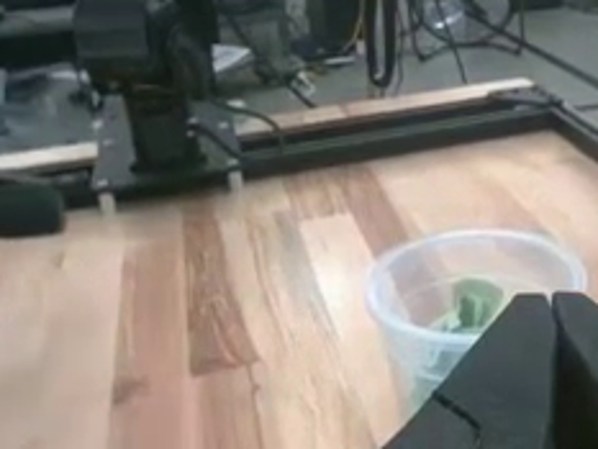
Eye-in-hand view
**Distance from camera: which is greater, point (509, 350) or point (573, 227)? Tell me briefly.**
Farther: point (573, 227)

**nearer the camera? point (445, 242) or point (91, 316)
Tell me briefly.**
Point (445, 242) is closest.

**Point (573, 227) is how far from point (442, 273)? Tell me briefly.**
I'd say 220 mm.

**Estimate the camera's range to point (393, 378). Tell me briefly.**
Roughly 478 mm.

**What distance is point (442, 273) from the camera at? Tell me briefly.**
Point (442, 273) sits about 434 mm away.

